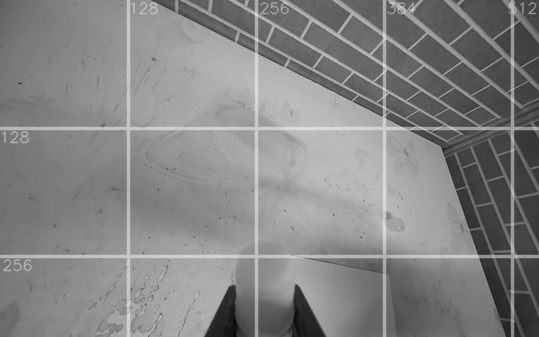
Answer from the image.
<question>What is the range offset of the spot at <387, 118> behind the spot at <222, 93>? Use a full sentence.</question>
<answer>How much farther the spot at <387, 118> is than the spot at <222, 93> from the camera: 0.207 meters.</answer>
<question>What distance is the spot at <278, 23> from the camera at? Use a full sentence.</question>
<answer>From the look of it, the spot at <278, 23> is 0.385 meters from the camera.</answer>
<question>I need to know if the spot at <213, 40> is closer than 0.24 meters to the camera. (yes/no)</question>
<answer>no</answer>
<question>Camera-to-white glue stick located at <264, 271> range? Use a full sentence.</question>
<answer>From where the picture was taken, the white glue stick located at <264, 271> is about 0.068 meters away.</answer>
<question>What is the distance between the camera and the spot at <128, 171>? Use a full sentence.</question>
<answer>The image puts the spot at <128, 171> at a depth of 0.237 meters.</answer>
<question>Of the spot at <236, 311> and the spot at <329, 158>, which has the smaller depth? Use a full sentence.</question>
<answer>Between the spot at <236, 311> and the spot at <329, 158>, the one that comes first in depth is the spot at <236, 311>.</answer>
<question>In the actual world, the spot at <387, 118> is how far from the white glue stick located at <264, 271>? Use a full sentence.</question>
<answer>The vector from the spot at <387, 118> to the white glue stick located at <264, 271> has a length of 0.632 meters.</answer>
